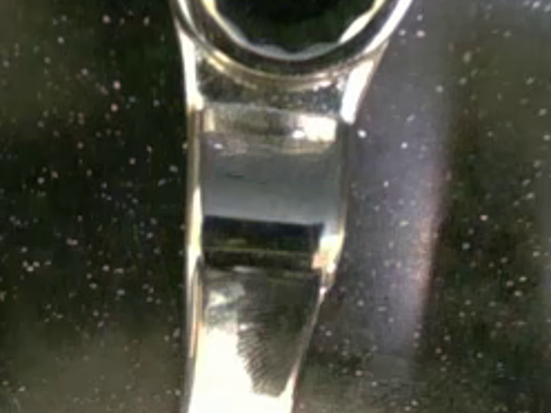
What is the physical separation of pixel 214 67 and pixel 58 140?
0.02 m

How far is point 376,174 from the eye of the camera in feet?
0.27

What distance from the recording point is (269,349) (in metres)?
0.08

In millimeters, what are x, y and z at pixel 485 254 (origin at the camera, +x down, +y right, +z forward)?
(6, 24, 87)

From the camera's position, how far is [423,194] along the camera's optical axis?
3.33 inches

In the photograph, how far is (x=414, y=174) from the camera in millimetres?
84

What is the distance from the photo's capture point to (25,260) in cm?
8.3

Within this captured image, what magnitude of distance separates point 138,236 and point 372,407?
0.122ft

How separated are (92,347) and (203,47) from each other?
0.04 metres

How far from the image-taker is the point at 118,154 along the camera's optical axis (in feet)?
0.26

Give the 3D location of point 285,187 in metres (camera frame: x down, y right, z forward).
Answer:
(-0.002, 0.001, 0.076)

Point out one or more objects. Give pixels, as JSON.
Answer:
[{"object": "silver ring wrench", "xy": [252, 307]}]

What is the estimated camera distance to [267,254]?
0.08 m

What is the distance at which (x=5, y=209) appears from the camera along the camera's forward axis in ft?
0.27
